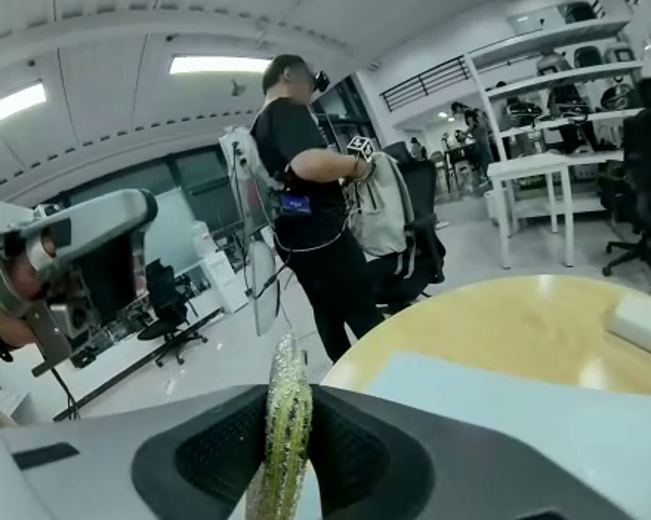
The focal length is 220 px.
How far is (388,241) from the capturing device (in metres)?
1.071

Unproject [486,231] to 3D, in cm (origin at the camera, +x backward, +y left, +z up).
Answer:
(-262.9, -203.4, 38.4)

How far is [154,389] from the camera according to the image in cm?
174.4

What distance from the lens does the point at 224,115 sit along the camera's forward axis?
3529 mm

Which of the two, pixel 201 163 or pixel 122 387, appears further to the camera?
pixel 201 163

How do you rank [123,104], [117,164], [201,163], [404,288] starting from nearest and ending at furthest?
1. [404,288]
2. [123,104]
3. [117,164]
4. [201,163]

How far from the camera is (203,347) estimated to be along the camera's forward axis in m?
2.339

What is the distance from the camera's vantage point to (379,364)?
1.144ft

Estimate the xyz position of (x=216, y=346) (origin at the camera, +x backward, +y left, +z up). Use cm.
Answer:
(-228.3, 123.7, -99.9)

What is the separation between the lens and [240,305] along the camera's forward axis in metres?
3.146

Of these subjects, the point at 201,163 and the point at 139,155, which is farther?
the point at 201,163

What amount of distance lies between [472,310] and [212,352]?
2.541 m

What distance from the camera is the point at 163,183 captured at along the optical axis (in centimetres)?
322.2

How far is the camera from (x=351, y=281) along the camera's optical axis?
0.863 m

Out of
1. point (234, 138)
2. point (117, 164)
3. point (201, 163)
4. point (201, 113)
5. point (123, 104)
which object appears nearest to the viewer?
point (234, 138)

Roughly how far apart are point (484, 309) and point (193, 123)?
4.459m

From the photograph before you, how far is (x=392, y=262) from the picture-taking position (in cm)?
122.0

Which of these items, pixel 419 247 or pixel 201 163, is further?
pixel 201 163

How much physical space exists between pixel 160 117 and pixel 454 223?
15.255 ft

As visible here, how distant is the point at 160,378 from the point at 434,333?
9.203 ft

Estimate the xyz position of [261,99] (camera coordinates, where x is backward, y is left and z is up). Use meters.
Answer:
(-3.611, 1.084, 2.996)

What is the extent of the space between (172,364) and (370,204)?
2.749m

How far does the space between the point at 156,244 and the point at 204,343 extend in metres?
1.902
